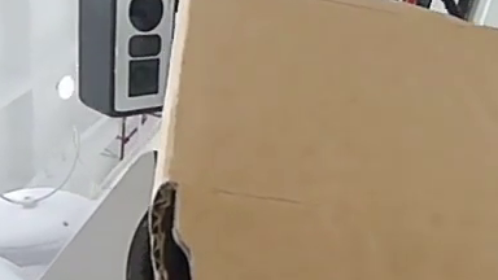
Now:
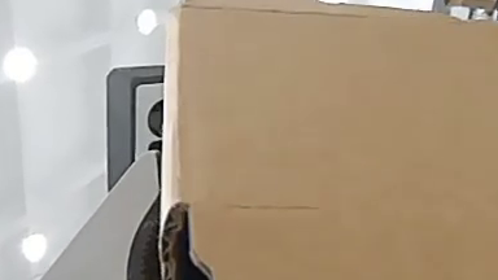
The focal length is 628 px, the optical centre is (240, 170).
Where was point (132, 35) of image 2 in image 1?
out of view
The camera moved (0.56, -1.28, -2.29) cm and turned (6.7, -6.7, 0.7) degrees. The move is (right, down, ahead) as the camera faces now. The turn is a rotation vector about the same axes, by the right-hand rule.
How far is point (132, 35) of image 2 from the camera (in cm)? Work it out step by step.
Match in image 1: out of view, so can't triangulate
Estimated depth: about 577.8 cm
